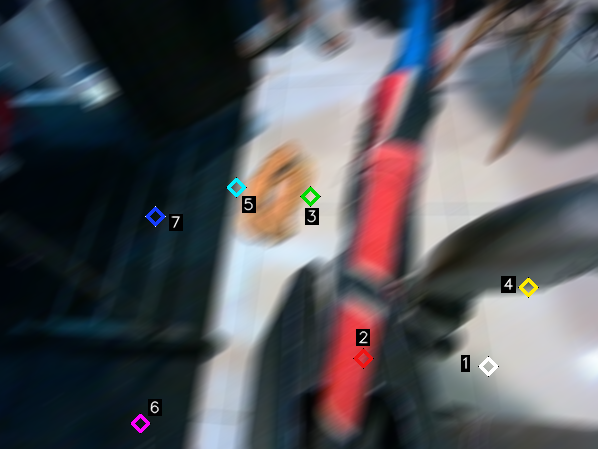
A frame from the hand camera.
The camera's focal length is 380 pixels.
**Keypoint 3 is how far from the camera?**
about 109.7 centimeters

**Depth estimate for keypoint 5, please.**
about 112.4 centimeters

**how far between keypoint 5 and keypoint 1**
about 79.3 centimeters

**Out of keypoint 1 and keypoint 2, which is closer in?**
keypoint 2

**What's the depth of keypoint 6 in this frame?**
about 85.2 centimeters

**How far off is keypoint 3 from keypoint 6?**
about 70.2 centimeters

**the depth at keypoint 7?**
about 109.2 centimeters

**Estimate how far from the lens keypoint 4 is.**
about 40.8 centimeters

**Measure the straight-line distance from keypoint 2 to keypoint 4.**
about 41.8 centimeters

